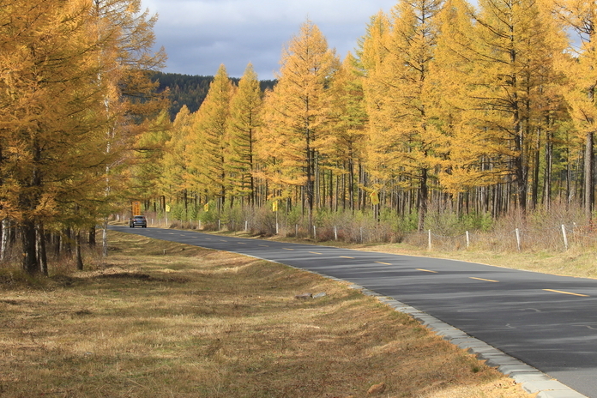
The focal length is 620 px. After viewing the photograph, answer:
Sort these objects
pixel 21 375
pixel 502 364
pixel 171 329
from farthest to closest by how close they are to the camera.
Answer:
pixel 171 329
pixel 21 375
pixel 502 364

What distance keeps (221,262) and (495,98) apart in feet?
48.2

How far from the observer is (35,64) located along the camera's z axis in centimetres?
1514

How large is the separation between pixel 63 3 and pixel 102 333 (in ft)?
27.6

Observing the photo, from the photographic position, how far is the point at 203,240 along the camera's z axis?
152ft

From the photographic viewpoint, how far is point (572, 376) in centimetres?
601

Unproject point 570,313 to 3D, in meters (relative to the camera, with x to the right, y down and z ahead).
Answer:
(4.39, 1.85, 9.76)

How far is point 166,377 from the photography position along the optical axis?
8.33 m

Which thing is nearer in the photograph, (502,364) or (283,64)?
(502,364)

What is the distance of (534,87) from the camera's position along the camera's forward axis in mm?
28504

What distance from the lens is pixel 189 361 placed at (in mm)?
9114

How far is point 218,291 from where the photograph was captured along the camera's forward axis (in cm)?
1779

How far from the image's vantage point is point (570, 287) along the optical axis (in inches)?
525

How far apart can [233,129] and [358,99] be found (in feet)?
50.0

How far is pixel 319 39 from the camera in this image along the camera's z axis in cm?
4121

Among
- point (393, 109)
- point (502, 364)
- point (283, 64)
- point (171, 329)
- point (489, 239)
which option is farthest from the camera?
point (283, 64)

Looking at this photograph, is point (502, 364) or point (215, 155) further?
point (215, 155)

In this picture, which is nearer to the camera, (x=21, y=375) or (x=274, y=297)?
(x=21, y=375)

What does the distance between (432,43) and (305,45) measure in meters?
10.6

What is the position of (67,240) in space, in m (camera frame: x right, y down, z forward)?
(-6.38, 1.15, 17.79)

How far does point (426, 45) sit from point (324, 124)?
11544 mm

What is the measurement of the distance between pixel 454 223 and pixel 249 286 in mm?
15888

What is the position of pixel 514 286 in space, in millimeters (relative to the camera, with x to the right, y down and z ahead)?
(4891, 1996, 13797)
